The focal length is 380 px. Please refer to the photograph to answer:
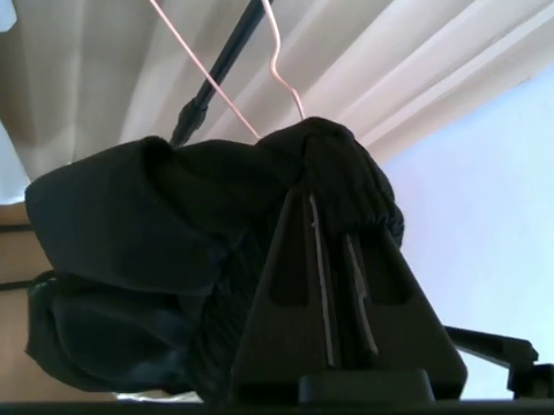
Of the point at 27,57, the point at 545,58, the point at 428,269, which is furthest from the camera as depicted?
the point at 428,269

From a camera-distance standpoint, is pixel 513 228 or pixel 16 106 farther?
pixel 513 228

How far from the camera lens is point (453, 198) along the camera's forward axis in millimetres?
1261

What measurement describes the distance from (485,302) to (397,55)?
0.819 m

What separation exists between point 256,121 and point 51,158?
565 millimetres

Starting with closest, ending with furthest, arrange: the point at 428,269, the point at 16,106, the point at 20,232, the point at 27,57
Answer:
the point at 27,57 → the point at 16,106 → the point at 20,232 → the point at 428,269

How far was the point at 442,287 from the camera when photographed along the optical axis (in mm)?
1297

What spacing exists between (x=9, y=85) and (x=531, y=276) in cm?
133.3

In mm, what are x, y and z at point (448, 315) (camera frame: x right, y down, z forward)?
(596, 374, 1276)

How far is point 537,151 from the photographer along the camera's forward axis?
1031mm

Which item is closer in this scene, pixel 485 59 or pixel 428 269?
pixel 485 59

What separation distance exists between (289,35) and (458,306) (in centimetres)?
103.4

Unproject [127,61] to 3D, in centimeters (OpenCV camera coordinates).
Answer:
(-28.4, -28.0, 73.7)

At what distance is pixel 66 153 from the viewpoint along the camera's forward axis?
112.5 cm

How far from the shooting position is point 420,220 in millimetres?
1374

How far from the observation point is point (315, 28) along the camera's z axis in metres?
0.765

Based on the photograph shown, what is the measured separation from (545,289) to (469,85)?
63.2cm

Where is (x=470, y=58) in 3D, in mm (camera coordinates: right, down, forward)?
(503, -389, 951)

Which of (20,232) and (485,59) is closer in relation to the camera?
(485,59)

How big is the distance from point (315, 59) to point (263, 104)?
0.214 metres

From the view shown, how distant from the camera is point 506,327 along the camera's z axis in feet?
3.638

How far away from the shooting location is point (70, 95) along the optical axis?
0.879m

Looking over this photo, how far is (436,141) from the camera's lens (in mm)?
1310
